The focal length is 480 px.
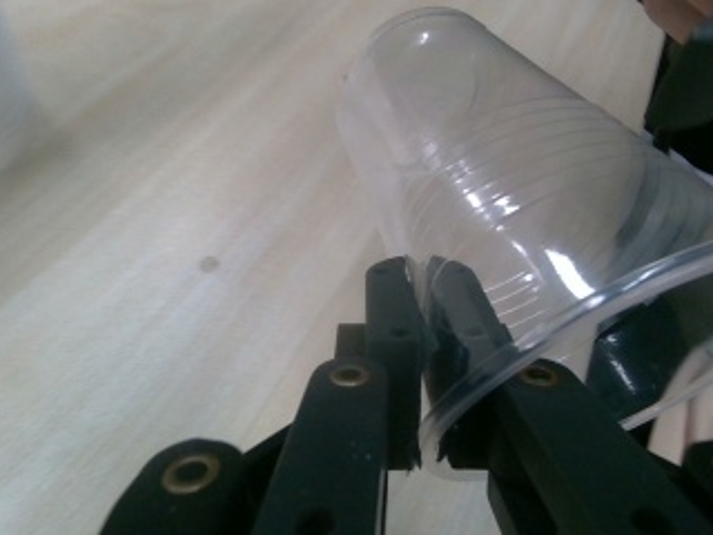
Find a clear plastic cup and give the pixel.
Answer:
(553, 235)

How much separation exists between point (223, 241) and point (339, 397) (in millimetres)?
124

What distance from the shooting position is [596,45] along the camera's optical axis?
33.3cm

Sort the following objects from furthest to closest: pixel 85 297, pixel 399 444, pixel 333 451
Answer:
1. pixel 85 297
2. pixel 399 444
3. pixel 333 451

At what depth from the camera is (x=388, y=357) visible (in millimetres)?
79

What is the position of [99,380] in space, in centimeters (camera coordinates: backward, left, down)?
(-14.5, 7.6, 3.4)

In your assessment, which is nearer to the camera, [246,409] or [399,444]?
[399,444]

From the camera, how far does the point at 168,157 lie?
0.611 ft

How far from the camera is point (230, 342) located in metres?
0.16

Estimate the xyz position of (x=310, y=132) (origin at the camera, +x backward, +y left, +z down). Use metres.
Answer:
(-0.214, 0.020, -0.060)

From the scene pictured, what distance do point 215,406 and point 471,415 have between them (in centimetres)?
10.0

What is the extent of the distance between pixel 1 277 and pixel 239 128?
101mm

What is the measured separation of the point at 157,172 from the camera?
0.18 metres

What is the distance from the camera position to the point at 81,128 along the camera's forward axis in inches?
7.08

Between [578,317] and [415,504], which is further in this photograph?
[415,504]

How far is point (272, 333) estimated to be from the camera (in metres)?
0.17

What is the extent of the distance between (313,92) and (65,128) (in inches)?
4.07

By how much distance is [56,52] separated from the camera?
191mm
